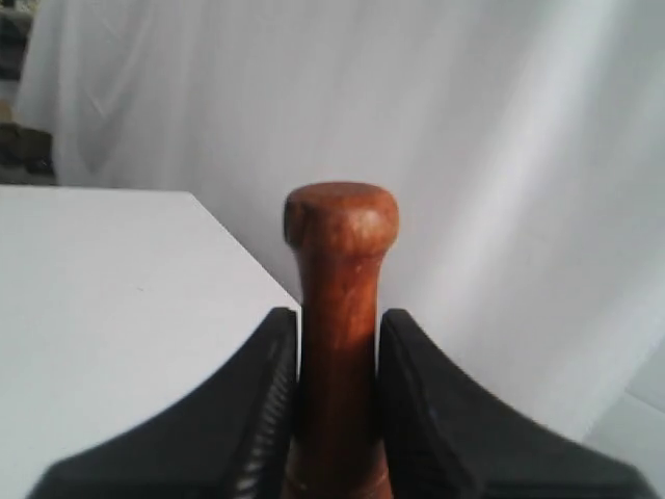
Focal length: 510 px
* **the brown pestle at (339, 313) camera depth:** 10.6 centimetres
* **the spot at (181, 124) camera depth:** 127.9 centimetres
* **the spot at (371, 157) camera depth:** 77.7 centimetres
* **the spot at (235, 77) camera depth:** 107.3 centimetres
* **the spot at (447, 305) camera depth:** 67.2 centimetres
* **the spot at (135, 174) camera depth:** 154.3 centimetres
